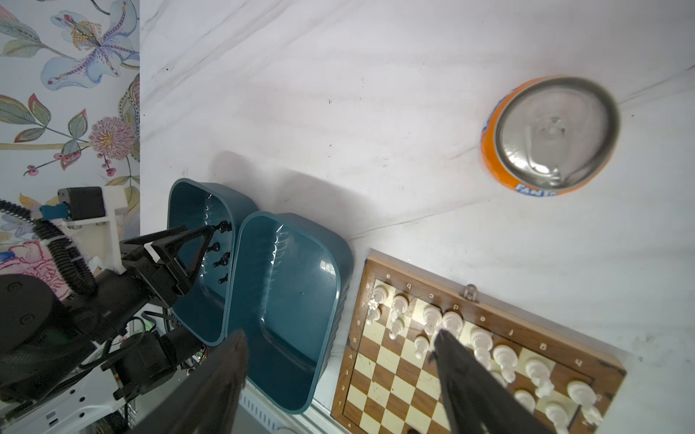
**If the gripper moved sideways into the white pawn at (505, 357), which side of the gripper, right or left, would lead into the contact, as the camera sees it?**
right

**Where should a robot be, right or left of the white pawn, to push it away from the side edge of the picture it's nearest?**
right

